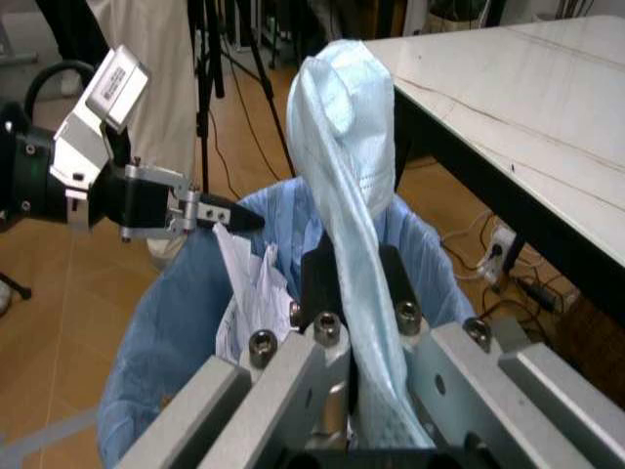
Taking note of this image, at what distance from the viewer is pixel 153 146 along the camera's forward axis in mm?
1055

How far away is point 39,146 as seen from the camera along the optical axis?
201 millimetres

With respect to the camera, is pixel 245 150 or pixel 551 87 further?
pixel 245 150

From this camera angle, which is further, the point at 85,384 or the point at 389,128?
the point at 85,384

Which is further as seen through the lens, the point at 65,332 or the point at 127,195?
the point at 65,332

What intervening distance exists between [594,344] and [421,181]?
3.366ft

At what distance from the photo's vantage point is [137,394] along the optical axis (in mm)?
206

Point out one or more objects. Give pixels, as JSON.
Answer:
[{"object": "mask", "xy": [344, 157]}]

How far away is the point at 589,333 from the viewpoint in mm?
882

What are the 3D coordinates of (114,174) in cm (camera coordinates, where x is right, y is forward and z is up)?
(-13.8, 22.4, 3.3)

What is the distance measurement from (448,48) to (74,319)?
136.4cm

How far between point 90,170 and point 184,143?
3.136ft

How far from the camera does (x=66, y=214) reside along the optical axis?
0.22 m

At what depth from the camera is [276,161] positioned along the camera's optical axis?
1845 millimetres

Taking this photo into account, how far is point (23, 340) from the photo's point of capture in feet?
3.65

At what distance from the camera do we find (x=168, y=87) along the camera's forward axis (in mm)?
993

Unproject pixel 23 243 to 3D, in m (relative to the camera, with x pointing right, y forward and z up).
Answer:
(-1.271, 1.402, -0.023)

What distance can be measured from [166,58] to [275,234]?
0.86 m
